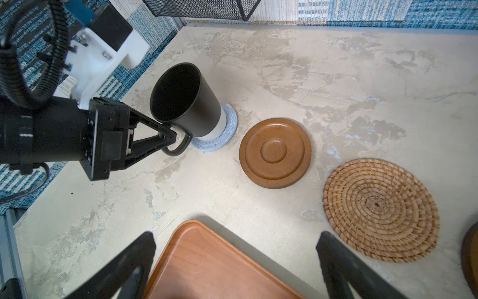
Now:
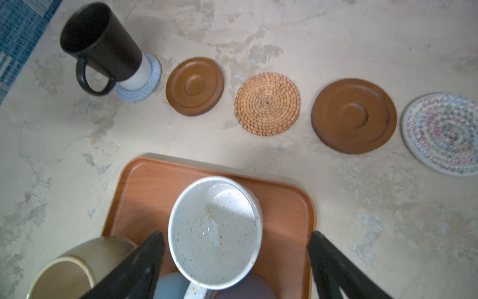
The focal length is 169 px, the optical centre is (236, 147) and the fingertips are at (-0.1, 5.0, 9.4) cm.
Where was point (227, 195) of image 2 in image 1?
out of view
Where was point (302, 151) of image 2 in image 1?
out of view
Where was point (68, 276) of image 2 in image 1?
out of view
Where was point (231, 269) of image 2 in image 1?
out of view
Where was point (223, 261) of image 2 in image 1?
out of view
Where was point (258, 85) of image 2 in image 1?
[363, 173]
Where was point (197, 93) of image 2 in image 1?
[275, 161]
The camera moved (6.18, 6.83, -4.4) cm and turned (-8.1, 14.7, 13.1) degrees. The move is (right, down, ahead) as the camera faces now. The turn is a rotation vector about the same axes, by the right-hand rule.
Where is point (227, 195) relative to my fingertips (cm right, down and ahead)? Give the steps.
Match in image 1: out of view, so can't triangulate
Estimated depth: about 24.3 cm
Right of the camera: about -1.2 cm
Down from the camera: about 6.6 cm
Offset = (right, down, depth) - fingertips = (-1.2, 6.6, 24.3) - (-0.1, 5.0, 9.4) = (-1.1, 1.6, 14.9) cm
Would the fingertips close on that exact spot? no
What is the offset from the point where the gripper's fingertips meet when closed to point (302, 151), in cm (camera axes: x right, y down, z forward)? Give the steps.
Match in image 1: out of view, so can't triangulate
Estimated depth: about 25.3 cm
Right of the camera = (x - centre x) * depth / focal length = (302 - 236) * 25.3 / 169 = 9.9 cm
Down from the camera = (y - centre y) * depth / focal length = (151 - 147) * 25.3 / 169 = 0.6 cm
Offset = (right, down, depth) - fingertips = (9.9, 0.6, 25.3) - (-0.1, 5.0, 9.4) = (10.0, -4.4, 15.9) cm
Would the fingertips close on that exact spot? no
